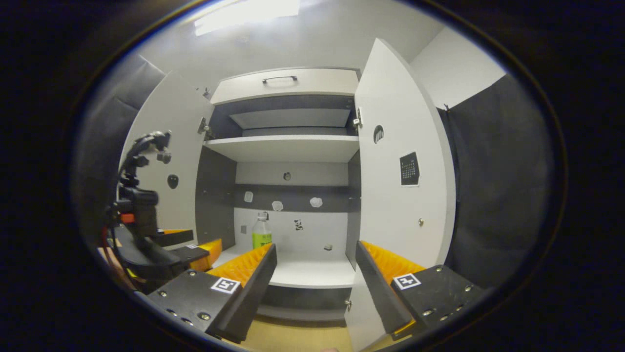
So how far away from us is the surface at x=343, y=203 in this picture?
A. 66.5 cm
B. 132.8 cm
A.
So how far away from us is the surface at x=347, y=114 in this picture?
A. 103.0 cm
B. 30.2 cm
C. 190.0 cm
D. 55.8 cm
D.
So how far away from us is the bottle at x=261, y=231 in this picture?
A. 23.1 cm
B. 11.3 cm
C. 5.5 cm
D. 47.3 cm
D.
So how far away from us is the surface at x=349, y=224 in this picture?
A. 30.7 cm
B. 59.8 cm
B.
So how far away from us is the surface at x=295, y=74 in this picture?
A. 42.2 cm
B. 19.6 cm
A.
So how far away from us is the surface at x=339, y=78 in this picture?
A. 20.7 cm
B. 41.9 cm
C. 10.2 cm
B.
